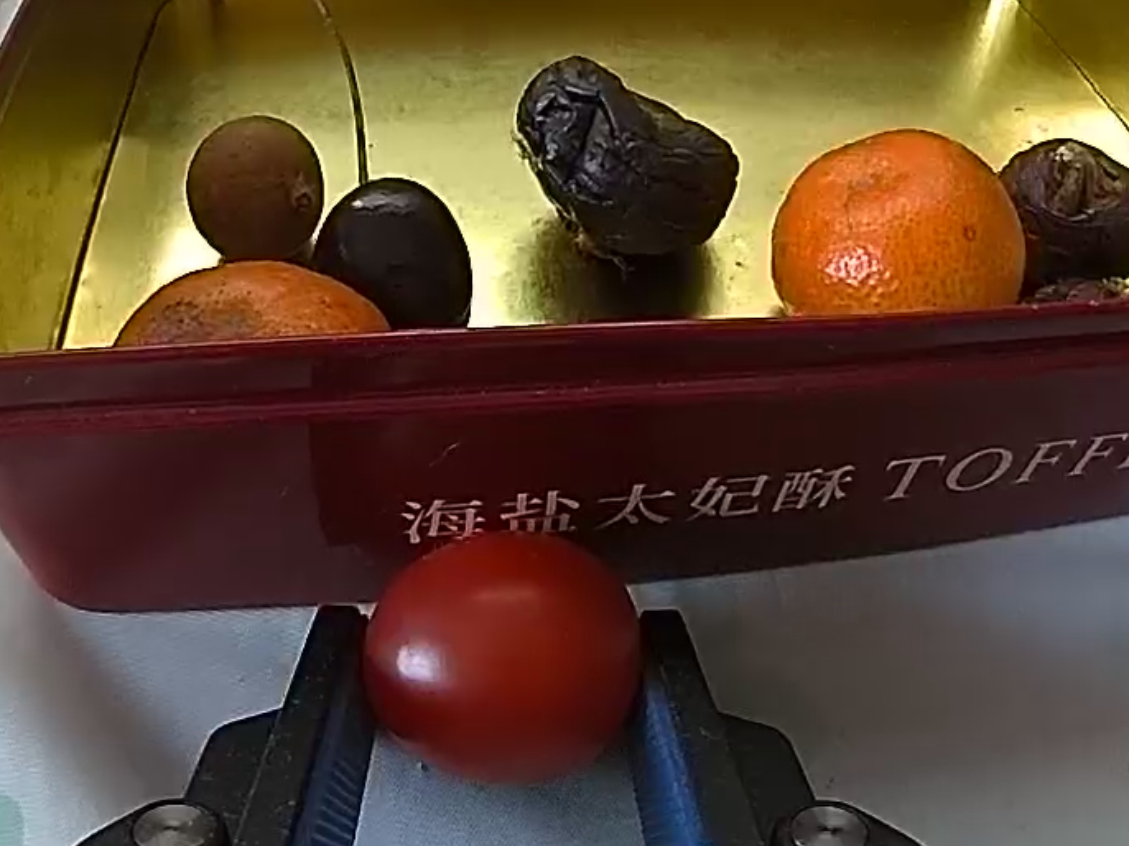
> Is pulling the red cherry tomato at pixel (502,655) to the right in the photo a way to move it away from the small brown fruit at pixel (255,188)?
Yes
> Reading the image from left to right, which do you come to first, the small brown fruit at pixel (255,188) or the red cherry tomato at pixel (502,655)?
The small brown fruit
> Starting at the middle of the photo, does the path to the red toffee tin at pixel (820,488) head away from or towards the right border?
Towards
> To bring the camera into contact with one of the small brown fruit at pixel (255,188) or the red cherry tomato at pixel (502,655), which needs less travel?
The red cherry tomato
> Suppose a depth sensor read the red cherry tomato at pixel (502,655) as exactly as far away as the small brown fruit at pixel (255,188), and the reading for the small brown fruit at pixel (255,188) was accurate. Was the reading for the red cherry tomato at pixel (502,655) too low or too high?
Too high
